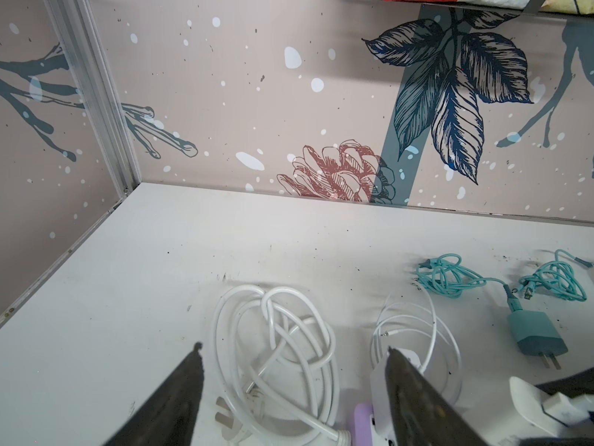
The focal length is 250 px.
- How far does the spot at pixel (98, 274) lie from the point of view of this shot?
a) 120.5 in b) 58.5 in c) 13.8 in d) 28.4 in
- c) 13.8 in
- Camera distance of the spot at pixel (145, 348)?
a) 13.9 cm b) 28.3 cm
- b) 28.3 cm
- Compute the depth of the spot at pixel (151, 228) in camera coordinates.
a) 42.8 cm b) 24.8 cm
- a) 42.8 cm
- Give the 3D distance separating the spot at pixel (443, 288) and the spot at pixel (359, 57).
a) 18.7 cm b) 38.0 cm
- b) 38.0 cm
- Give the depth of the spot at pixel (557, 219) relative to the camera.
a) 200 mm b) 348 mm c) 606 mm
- c) 606 mm
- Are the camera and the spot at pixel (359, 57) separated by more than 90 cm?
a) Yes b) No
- b) No
